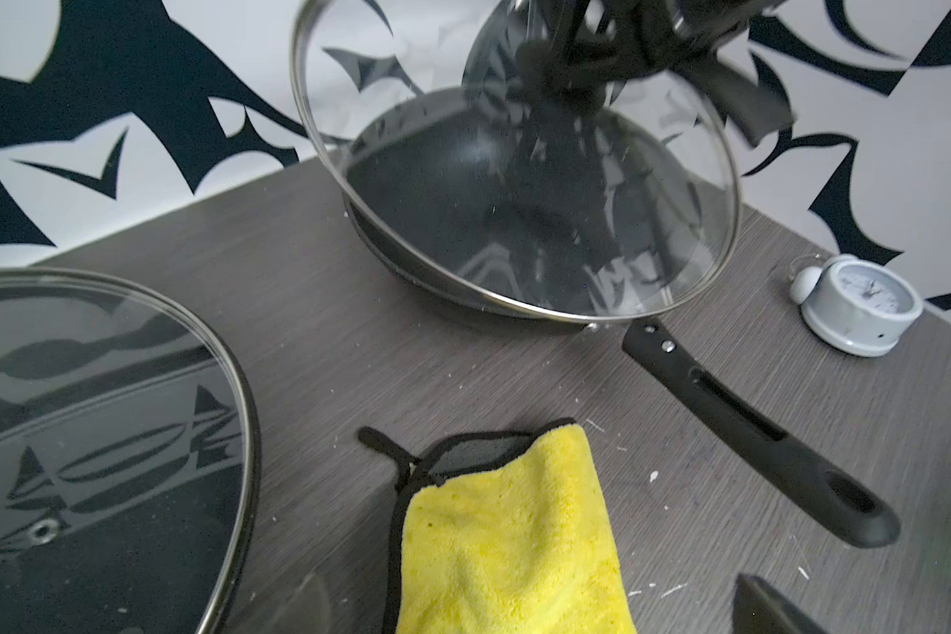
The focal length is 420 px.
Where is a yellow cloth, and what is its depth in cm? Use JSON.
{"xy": [506, 575], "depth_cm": 23.6}
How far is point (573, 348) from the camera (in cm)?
38.3
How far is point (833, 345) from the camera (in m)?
0.42
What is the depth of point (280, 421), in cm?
31.5
